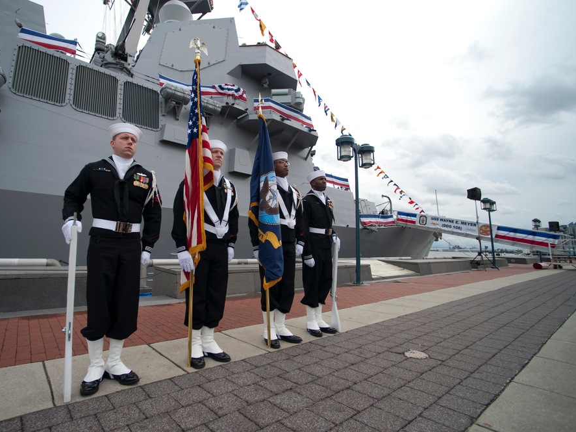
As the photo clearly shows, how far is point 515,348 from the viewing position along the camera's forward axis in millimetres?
3113

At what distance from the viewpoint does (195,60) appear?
315 cm

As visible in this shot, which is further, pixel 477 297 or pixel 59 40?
pixel 59 40

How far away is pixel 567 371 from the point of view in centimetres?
248

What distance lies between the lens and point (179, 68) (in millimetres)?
13157

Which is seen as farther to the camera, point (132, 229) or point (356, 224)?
point (356, 224)

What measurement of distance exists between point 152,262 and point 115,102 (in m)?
5.48

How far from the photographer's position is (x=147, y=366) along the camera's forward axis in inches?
102

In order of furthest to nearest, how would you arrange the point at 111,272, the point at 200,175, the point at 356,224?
the point at 356,224, the point at 200,175, the point at 111,272

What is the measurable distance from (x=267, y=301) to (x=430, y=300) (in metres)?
4.39

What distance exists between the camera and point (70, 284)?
2.08 metres

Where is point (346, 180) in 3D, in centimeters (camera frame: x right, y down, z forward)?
(361, -221, 1940)

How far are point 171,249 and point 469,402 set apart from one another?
8.81 meters

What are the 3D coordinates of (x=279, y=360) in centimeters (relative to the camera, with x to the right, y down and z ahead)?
(-7, 129, 280)

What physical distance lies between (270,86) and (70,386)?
14635mm

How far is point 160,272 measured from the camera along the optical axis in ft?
21.0

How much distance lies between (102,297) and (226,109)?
33.9 feet

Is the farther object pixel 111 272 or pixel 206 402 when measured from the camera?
pixel 111 272

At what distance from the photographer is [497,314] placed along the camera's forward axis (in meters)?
4.87

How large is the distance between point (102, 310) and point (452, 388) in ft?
8.39

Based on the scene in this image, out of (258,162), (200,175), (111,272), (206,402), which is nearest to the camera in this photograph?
(206,402)

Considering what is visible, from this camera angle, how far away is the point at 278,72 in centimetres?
1406

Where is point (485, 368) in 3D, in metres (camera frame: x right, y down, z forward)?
(1.64, 1.26, 2.60)
